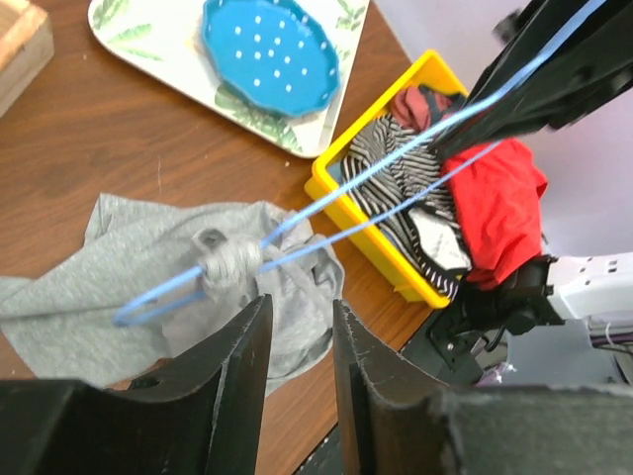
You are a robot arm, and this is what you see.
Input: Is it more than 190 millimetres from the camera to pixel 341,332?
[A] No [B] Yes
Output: A
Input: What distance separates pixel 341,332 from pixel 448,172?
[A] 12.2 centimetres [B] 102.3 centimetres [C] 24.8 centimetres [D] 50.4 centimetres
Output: D
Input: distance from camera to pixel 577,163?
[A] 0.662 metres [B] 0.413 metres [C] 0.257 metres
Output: A
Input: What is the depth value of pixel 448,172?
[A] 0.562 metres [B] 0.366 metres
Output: A
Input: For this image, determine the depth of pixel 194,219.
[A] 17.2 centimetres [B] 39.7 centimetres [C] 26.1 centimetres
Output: B
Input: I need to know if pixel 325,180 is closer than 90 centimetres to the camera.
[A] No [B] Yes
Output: B
